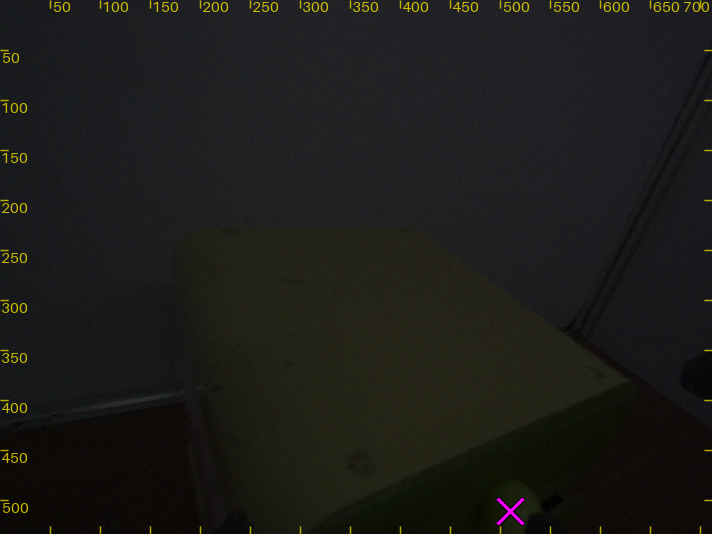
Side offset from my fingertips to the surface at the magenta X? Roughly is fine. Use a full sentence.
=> Taken left-right from the claw, the surface at the magenta X is located 5 cm right.
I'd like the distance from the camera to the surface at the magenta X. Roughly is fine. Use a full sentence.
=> The surface at the magenta X is at a depth of 14 cm.
